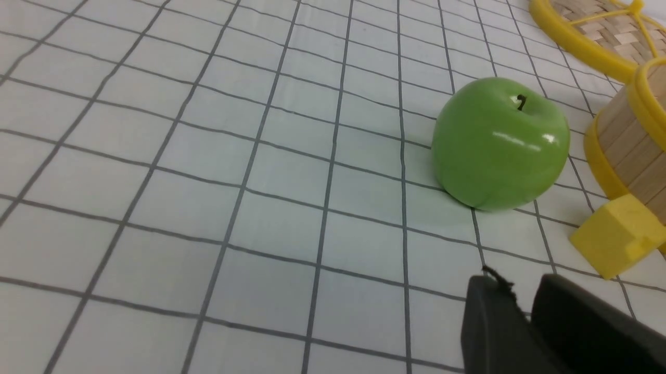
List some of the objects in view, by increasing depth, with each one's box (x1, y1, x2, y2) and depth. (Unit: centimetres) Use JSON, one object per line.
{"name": "green apple", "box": [432, 77, 570, 210], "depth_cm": 25.5}
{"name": "yellow block", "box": [570, 194, 666, 280], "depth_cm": 27.7}
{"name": "yellow wicker basket", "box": [584, 58, 666, 225], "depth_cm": 34.5}

